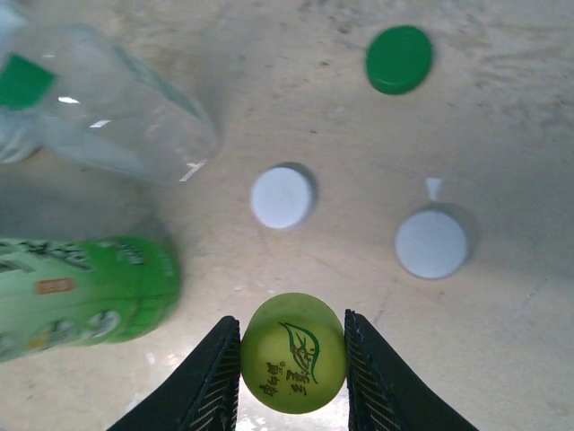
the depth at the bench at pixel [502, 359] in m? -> 0.185 m
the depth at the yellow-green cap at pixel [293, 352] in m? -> 0.090 m
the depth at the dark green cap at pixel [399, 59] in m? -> 0.209 m
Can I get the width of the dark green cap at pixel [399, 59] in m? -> 0.039 m
